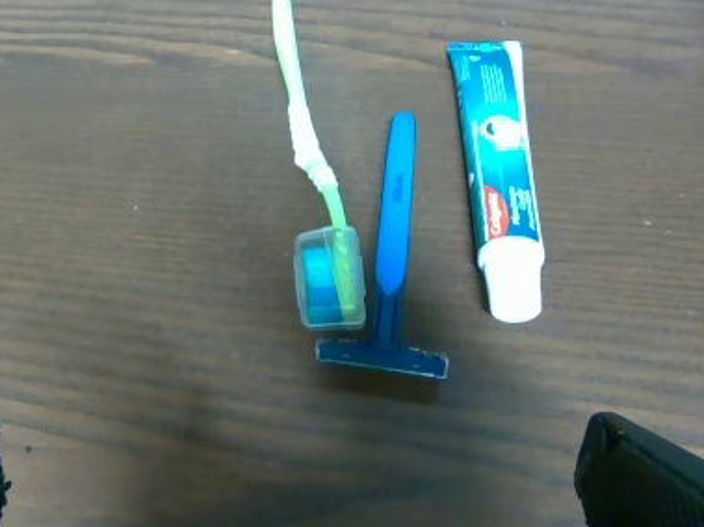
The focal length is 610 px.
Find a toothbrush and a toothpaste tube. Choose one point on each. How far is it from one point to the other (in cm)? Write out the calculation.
Toothbrush: pixel (307, 153), depth ≈ 25.1 cm
Toothpaste tube: pixel (485, 60), depth ≈ 25.7 cm
Gap in the image plane ≈ 8.7 cm
Depth gap = 25.7 - 25.1 = 0.6 cm
Straight-line distance = sqrt(gap in the image plane^2 + depth gap^2) = sqrt(8.7^2 + 0.6^2) = 8.7 cm
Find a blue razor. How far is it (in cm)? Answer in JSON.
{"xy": [378, 353], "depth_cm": 19.5}
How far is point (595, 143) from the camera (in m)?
0.25
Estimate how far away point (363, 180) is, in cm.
24.5
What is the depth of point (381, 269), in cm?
21.1
